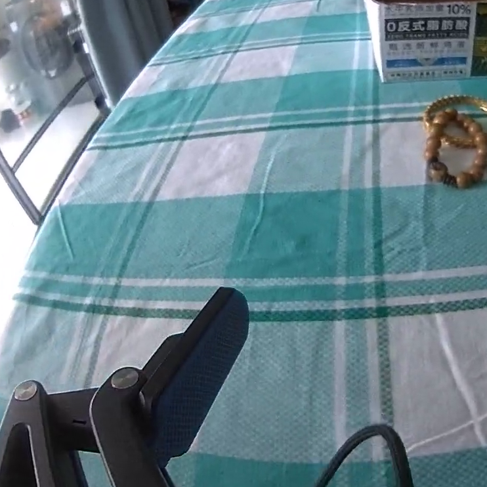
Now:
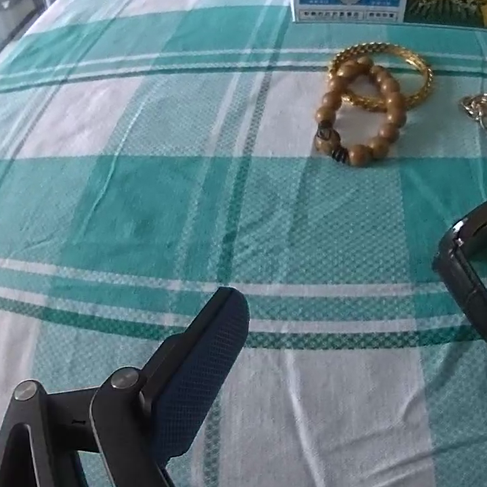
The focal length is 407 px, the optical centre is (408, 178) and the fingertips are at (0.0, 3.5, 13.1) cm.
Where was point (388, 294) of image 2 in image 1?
out of view
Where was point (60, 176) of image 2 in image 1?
[209, 211]
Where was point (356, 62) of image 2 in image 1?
[445, 112]
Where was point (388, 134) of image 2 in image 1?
[481, 163]
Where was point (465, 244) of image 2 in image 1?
out of view
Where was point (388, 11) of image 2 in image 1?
[458, 68]
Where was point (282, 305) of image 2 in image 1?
[427, 285]
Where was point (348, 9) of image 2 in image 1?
[427, 69]
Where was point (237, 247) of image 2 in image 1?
[385, 250]
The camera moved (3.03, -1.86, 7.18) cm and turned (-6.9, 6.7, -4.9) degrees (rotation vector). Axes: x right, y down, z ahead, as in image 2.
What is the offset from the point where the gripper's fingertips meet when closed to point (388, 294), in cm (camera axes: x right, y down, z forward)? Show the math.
In image 1: out of view, so can't triangulate
Depth ≈ 16.0 cm
Right of the camera = (x - centre x) · depth / focal length = (388 - 408) · 16.0 / 407 = -0.8 cm
Down from the camera = (y - centre y) · depth / focal length = (294 - 178) · 16.0 / 407 = 4.6 cm
Offset = (right, down, depth) - fingertips = (-0.8, 4.6, 16.0) - (0.0, 3.5, 13.1) = (-0.8, 1.1, 2.9) cm
Between the fingers? no
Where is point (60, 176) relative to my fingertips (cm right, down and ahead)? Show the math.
In image 1: (209, 211)
Lens distortion: too large to triangulate
Depth ≈ 16.5 cm
Right of the camera ≈ -19.6 cm
Down from the camera ≈ -0.1 cm
Offset = (right, down, depth) - fingertips = (-19.6, -0.1, 16.5) - (0.0, 3.5, 13.1) = (-19.6, -3.6, 3.4) cm
Between the fingers? no
